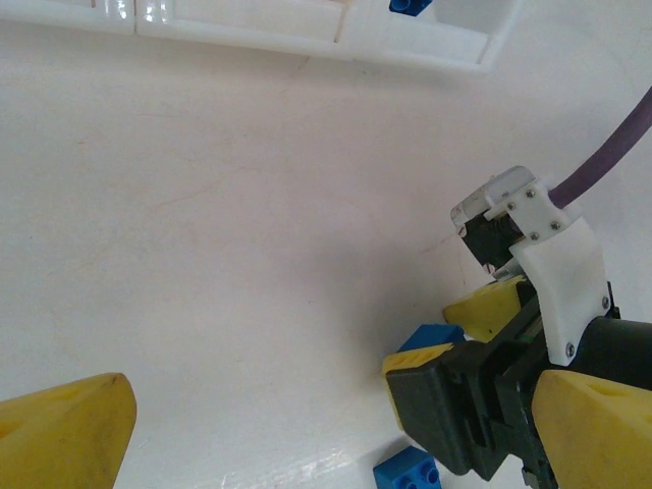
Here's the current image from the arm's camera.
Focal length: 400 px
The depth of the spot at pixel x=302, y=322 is 0.227 m.
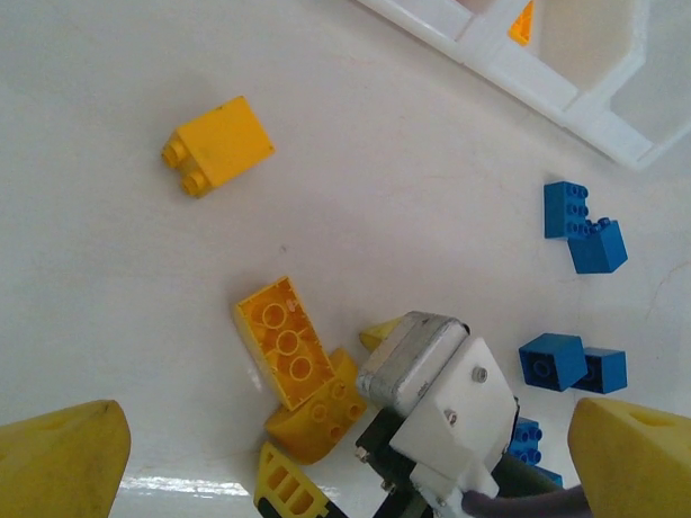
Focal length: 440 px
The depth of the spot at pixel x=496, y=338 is 0.347 m.
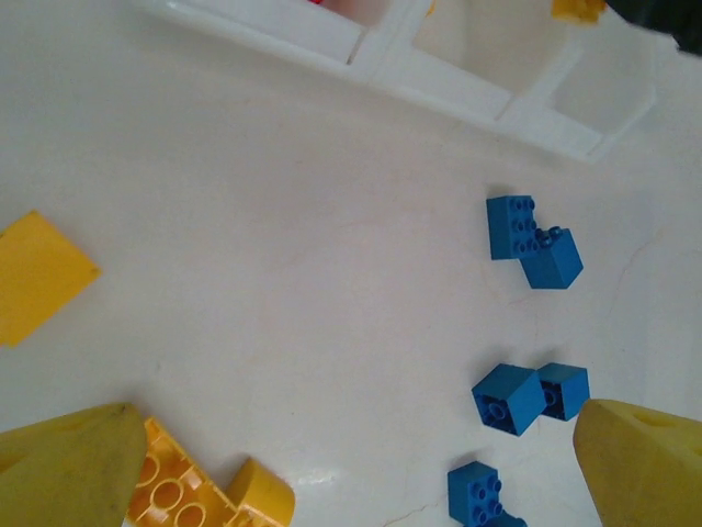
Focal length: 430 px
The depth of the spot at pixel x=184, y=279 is 0.209 m.
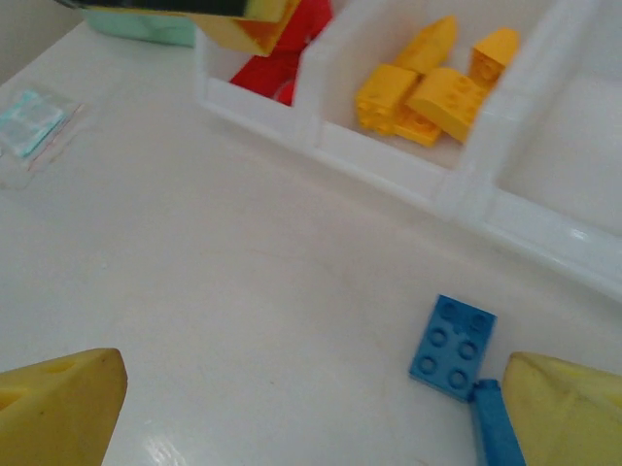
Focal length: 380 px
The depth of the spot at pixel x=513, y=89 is 0.196 m.
